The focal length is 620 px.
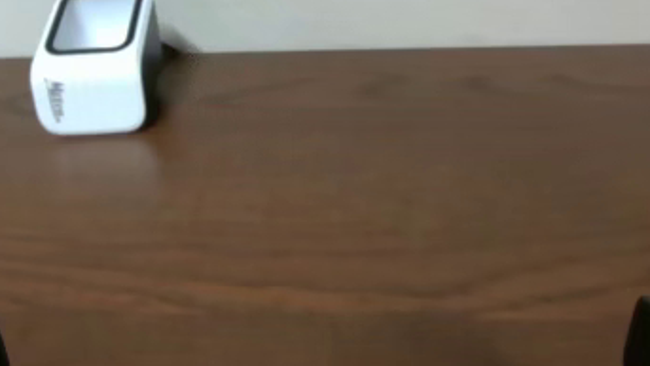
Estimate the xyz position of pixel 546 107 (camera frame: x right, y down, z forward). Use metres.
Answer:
(0.176, -0.061, 0.493)

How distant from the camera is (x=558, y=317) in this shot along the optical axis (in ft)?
1.041

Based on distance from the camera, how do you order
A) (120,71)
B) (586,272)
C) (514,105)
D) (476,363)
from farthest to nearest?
1. (514,105)
2. (120,71)
3. (586,272)
4. (476,363)

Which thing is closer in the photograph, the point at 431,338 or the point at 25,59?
the point at 431,338

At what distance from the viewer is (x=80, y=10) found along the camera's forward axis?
50.1cm

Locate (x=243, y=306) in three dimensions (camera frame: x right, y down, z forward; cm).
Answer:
(-4.4, 6.5, 33.3)

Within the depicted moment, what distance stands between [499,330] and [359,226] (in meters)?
0.107

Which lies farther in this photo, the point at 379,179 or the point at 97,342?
the point at 379,179

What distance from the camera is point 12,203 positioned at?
16.44 inches

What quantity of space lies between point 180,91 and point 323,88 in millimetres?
129

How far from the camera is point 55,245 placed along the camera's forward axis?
380 mm

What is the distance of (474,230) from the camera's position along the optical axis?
0.375m

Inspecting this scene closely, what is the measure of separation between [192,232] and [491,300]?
7.13 inches

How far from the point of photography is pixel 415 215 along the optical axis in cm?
38.9

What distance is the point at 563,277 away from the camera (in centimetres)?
34.1

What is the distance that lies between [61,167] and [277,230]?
187 mm

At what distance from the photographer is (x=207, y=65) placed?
23.34 inches

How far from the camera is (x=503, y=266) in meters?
0.349

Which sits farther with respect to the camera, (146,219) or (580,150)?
(580,150)

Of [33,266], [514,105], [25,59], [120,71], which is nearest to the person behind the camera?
[33,266]

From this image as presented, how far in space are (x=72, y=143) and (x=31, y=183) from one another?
0.055 meters

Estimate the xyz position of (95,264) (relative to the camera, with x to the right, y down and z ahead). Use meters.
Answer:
(-0.136, 0.048, 0.365)

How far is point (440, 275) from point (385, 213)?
0.062 meters
